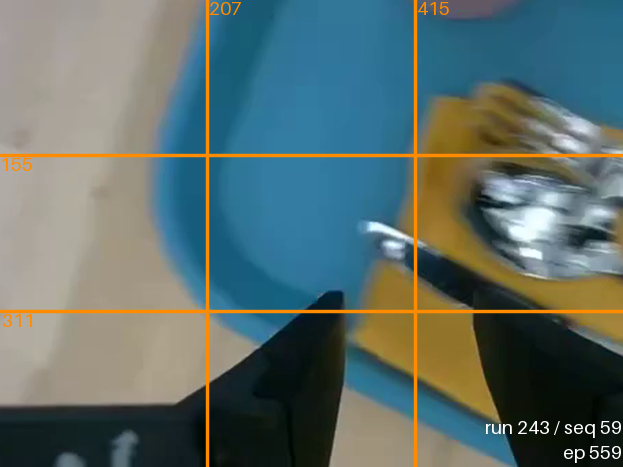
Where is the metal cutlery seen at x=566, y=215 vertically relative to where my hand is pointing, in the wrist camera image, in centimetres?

up: 0.4cm

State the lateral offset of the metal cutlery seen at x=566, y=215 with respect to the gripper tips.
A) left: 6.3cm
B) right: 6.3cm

B

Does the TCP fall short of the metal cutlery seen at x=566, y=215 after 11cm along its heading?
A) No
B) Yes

A

